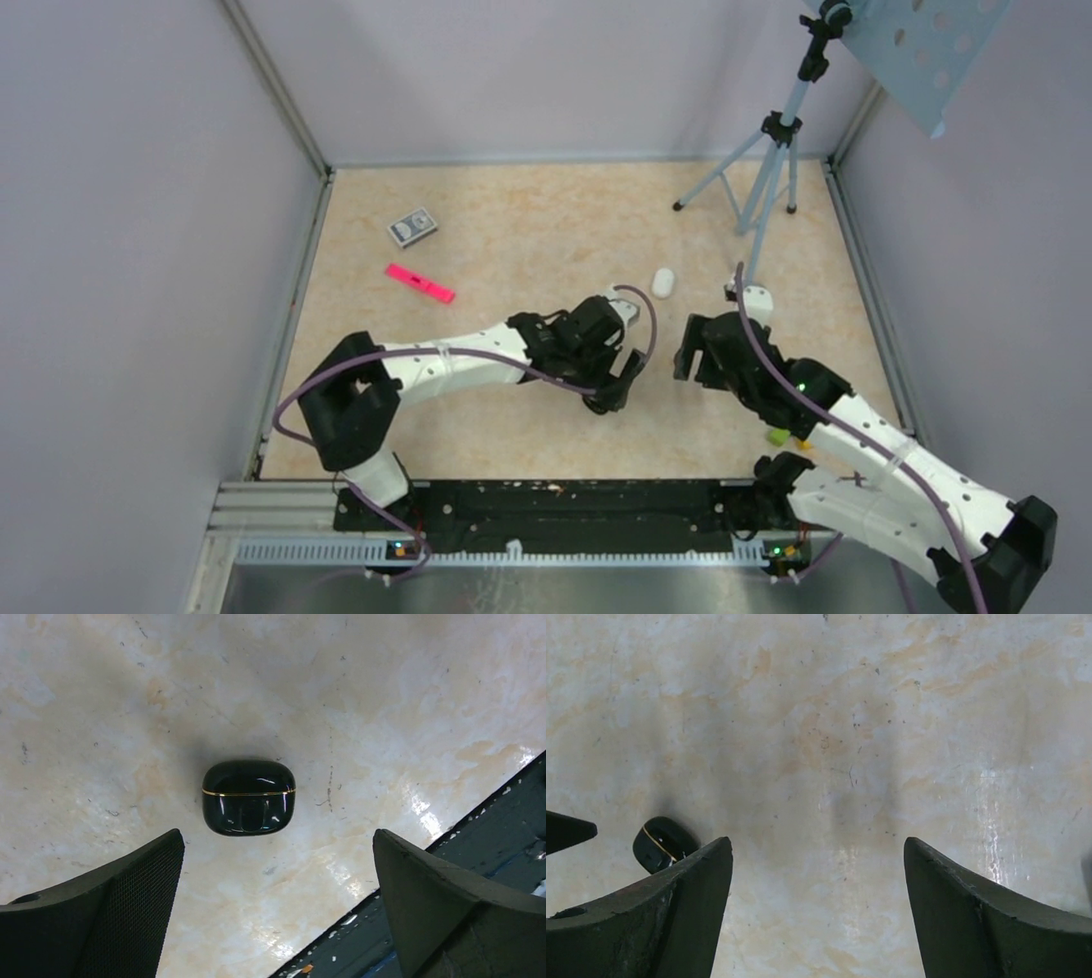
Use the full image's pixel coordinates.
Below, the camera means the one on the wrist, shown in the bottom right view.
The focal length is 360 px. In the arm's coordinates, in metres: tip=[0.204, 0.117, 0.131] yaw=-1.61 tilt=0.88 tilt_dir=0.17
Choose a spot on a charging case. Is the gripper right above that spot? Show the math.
Charging case: pixel (664, 841)
Where the gripper would land: (859, 820)
Error right in the image ≈ -0.151 m
Error up in the image ≈ -0.019 m
Image right, in the arm's axes = (cos(yaw), sin(yaw)) = (cos(-1.61), sin(-1.61)) = (-0.039, -0.999)
Image up, in the arm's axes = (-sin(yaw), cos(yaw)) = (0.999, -0.039)
Move = error right × image right + error up × image up = -0.151 × (-0.039, -0.999) + (-0.019) × (0.999, -0.039) = (-0.013, 0.152) m
Goal = tip + move = (0.204, 0.117) + (-0.013, 0.152) = (0.191, 0.269) m
Length of the move = √((-0.013)² + 0.152²) = 0.153 m
Lined up (within 0.02 m)? 0.153 ≥ 0.02, so no
